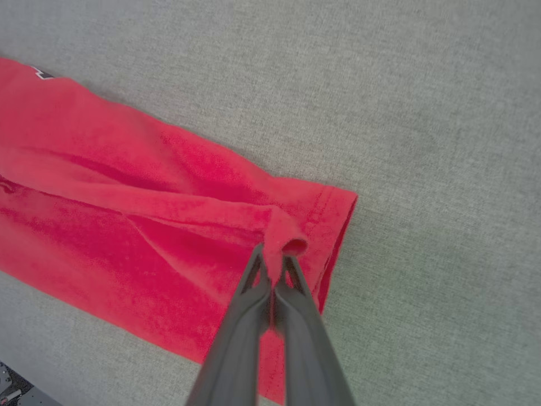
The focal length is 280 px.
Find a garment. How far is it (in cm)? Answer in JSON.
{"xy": [105, 204], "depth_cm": 16.8}
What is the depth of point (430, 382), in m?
0.15
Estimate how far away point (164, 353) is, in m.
0.18
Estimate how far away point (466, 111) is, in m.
0.17
